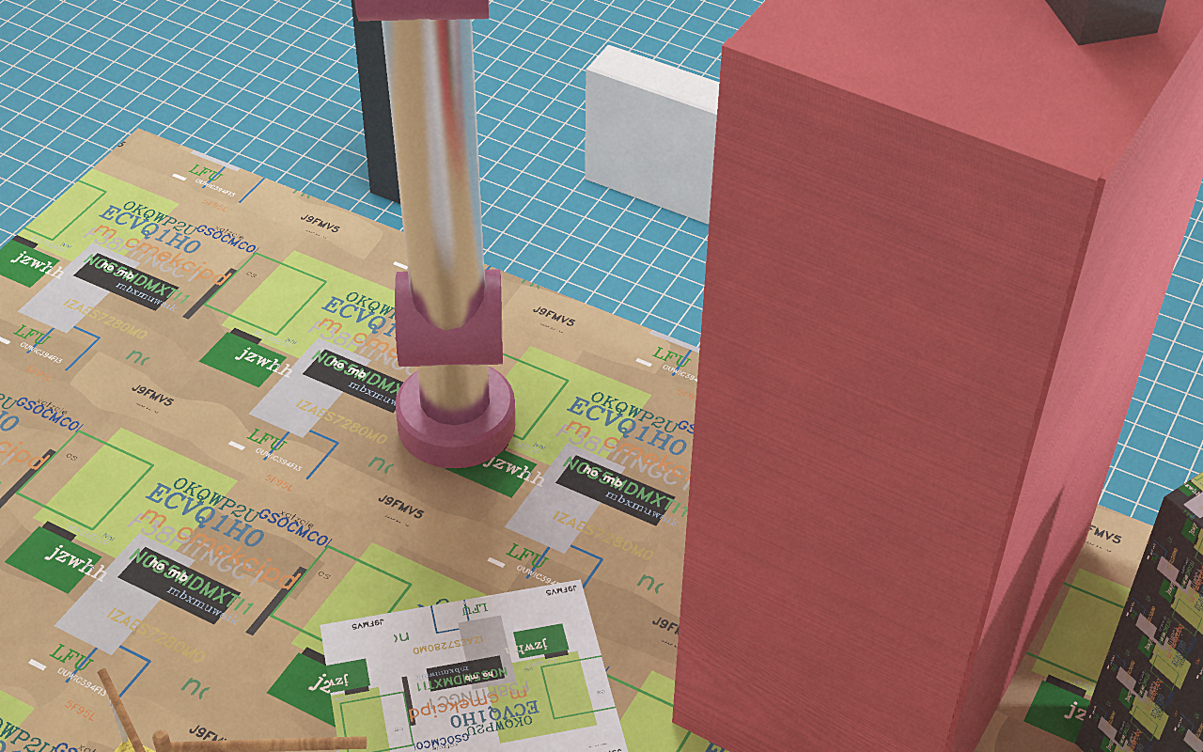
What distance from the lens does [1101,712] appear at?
4.472 feet

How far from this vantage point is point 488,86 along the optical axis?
345.7cm

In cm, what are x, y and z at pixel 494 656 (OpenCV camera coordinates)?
(-8.3, 21.8, 145.8)

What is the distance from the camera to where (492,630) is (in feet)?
4.840

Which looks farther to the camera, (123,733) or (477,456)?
(477,456)

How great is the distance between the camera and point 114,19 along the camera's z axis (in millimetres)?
3584

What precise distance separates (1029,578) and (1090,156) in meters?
0.449

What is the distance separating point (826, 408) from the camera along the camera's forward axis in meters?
1.100

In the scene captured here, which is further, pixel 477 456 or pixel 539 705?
pixel 477 456

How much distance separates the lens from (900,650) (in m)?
1.212

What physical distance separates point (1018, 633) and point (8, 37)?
273.3 cm

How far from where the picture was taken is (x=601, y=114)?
315.4cm

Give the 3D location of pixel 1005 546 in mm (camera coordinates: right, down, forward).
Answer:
(237, 100, 1100)

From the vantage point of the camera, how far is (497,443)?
1586 millimetres

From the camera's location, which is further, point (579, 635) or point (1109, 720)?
point (579, 635)

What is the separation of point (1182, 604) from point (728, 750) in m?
0.357

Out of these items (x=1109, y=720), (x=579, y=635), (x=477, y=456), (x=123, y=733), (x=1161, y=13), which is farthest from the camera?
(x=477, y=456)

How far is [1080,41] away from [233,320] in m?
0.950

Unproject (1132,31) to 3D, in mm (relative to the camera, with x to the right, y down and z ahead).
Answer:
(275, -178, 971)

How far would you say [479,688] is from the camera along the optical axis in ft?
4.717

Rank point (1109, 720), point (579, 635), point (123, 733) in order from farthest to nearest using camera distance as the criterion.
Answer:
point (579, 635), point (1109, 720), point (123, 733)

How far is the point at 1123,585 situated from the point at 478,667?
52.3cm

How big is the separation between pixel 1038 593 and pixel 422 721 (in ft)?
1.534
